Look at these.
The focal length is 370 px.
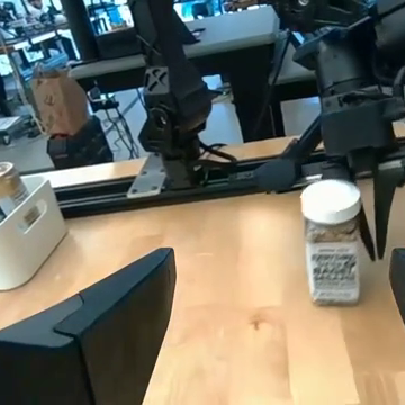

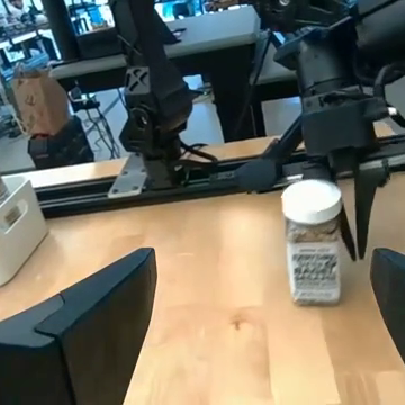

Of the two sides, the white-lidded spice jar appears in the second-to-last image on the right.
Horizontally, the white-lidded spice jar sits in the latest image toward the right.
